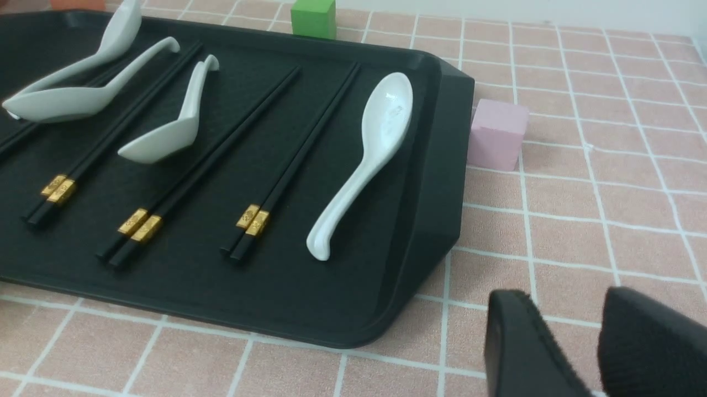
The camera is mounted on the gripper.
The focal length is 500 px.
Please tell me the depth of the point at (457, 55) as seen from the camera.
around 505 millimeters
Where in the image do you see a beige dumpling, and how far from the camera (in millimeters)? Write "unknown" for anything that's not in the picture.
unknown
